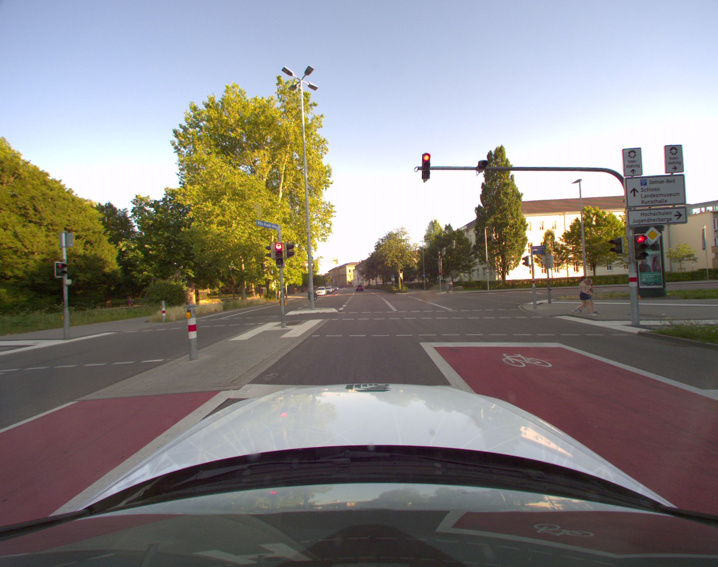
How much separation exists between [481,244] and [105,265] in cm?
4921

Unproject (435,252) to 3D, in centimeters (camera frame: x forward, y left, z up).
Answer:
(4695, -1257, 500)

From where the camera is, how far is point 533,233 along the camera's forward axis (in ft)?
169

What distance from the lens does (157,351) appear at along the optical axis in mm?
7443

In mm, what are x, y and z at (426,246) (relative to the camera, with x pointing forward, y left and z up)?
(54643, -12688, 7068)

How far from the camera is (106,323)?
1655 centimetres

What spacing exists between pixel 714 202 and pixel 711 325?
68.4 m

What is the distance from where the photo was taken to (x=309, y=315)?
1446 centimetres

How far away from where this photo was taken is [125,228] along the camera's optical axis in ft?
150

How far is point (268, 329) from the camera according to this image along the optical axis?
9908 millimetres

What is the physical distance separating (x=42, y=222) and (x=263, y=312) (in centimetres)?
2612

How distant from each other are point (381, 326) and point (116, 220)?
56.3 m

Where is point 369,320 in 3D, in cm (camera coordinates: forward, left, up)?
(1152, -22, -163)

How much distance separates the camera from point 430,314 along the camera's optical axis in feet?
43.3

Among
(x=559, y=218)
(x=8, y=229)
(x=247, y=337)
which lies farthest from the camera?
(x=559, y=218)

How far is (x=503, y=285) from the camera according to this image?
37.5m

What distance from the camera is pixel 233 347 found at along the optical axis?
24.3 ft

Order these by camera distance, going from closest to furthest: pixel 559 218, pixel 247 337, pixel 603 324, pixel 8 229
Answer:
pixel 247 337 < pixel 603 324 < pixel 8 229 < pixel 559 218

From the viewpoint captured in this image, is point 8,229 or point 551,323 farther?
point 8,229

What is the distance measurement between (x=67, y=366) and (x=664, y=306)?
72.4 ft

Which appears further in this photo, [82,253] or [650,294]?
[82,253]

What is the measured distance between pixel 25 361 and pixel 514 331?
1380 centimetres
